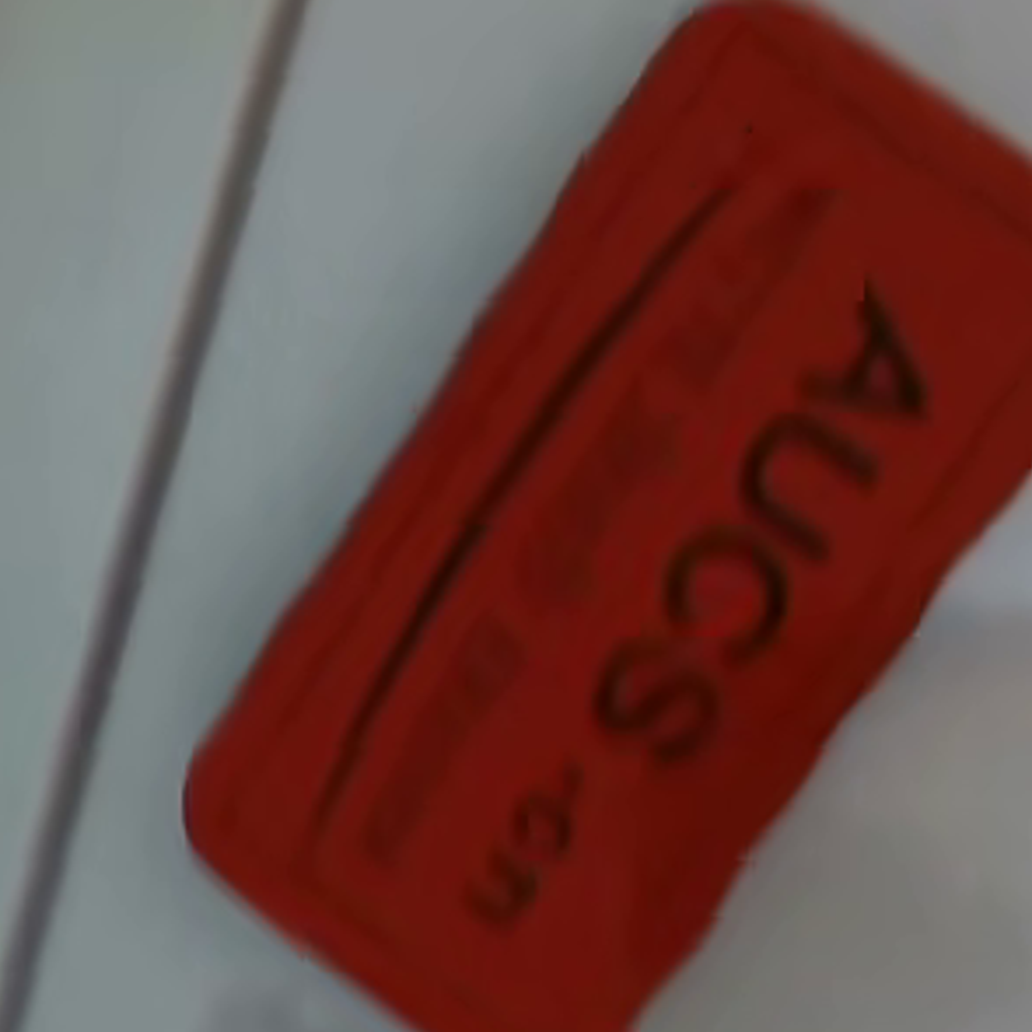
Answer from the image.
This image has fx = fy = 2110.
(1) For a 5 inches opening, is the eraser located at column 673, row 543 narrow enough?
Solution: yes
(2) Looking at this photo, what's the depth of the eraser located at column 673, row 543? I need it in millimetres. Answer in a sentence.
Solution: Measured from the camera, the eraser located at column 673, row 543 is 216 millimetres away.
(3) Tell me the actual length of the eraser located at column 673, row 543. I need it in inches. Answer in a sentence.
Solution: Taking its longest dimension, the eraser located at column 673, row 543 measures about 4.2 inches.
